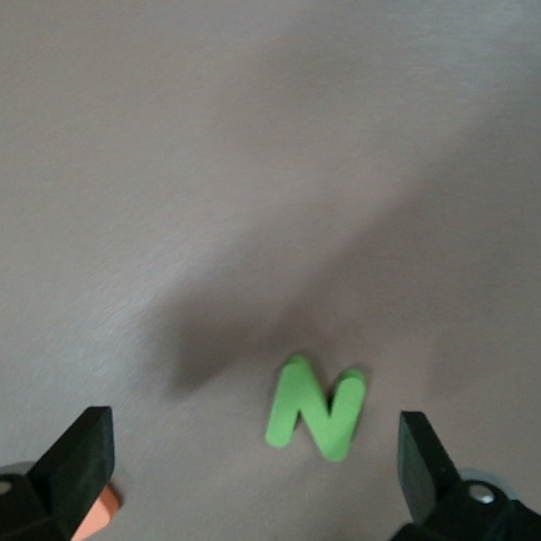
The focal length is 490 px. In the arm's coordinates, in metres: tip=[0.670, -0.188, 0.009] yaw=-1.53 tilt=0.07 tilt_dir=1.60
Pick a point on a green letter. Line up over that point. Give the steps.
Green letter: pixel (298, 396)
Where the gripper would land: (261, 416)
Gap right in the image ≈ 0.014 m
Gap up in the image ≈ 0.009 m
Image right, in the arm's axes = (cos(yaw), sin(yaw)) = (cos(-1.53), sin(-1.53)) = (0.041, -0.999)
Image up, in the arm's axes = (-sin(yaw), cos(yaw)) = (0.999, 0.041)
Move = gap right × image right + gap up × image up = 0.014 × (0.041, -0.999) + 0.009 × (0.999, 0.041) = (0.010, -0.014) m
Goal = tip + move = (0.670, -0.188) + (0.010, -0.014) = (0.680, -0.202) m
Distance to move = √(0.010² + (-0.014)²) = 0.017 m
Lined up already (within 0.02 m)? 0.017 < 0.02, so yes
